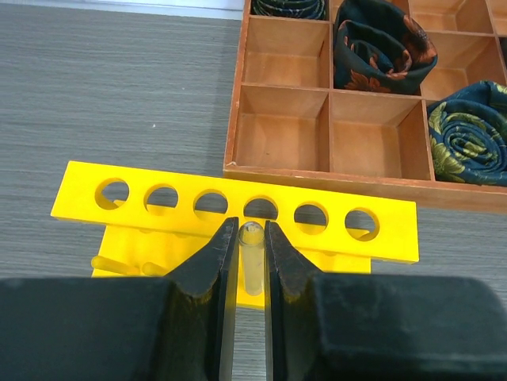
To reach the yellow six-hole tube rack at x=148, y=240, the hand has to go left.
Measured sideways from the fingers, the position of the wooden compartment tray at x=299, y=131 is 1.9 inches right.
To be level with the yellow six-hole tube rack, the gripper must still advance 2.1 inches.
The wooden compartment tray is at a depth of 12.4 inches.
